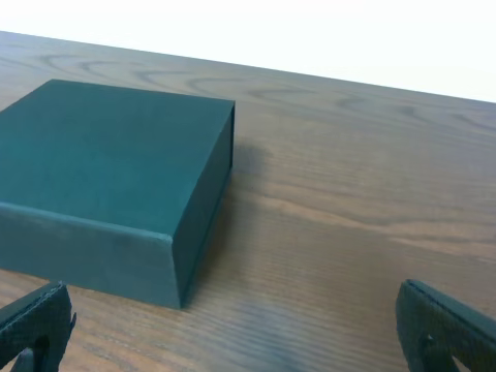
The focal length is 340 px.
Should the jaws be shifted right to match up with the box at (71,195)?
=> No
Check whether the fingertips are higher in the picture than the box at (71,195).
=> No
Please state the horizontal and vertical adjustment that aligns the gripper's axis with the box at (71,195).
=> Left: 10.2 centimeters, down: 2.6 centimeters
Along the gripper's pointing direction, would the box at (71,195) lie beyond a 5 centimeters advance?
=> Yes
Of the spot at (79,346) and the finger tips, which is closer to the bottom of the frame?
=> The spot at (79,346)
